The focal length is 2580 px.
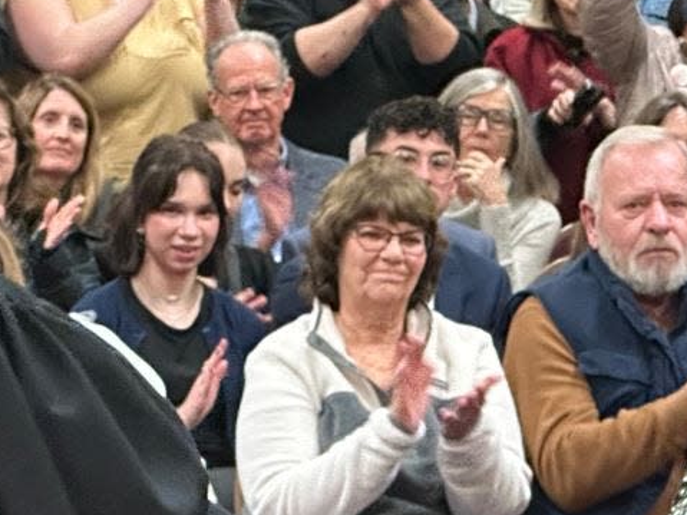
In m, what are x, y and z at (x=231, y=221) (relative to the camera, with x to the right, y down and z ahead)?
(-0.28, -0.09, 6.58)

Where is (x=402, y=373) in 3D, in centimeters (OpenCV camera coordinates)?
(11, 22, 479)

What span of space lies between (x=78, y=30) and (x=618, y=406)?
2.61 m

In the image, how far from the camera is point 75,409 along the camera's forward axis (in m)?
2.19

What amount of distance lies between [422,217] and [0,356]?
324cm

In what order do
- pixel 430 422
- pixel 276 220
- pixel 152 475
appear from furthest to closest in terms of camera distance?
pixel 276 220 → pixel 430 422 → pixel 152 475

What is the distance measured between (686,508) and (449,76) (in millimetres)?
5105

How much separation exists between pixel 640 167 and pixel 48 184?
189 cm

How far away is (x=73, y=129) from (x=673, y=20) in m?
2.14

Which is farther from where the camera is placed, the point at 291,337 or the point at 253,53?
the point at 253,53

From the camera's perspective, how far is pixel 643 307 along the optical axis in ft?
17.1

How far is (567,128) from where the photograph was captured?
7536 mm

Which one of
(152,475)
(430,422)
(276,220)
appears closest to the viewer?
(152,475)

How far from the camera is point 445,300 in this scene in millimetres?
5820

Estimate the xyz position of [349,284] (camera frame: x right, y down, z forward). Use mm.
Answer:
(12, 56, 5282)

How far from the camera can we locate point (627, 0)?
7.54 metres

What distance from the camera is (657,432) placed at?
490 cm

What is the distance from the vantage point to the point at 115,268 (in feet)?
19.6

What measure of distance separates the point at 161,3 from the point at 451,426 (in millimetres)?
2998

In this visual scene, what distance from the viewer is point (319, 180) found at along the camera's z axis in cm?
713

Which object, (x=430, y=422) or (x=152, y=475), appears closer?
(x=152, y=475)

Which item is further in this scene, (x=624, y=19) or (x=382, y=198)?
(x=624, y=19)

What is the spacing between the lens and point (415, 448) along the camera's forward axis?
5015 millimetres
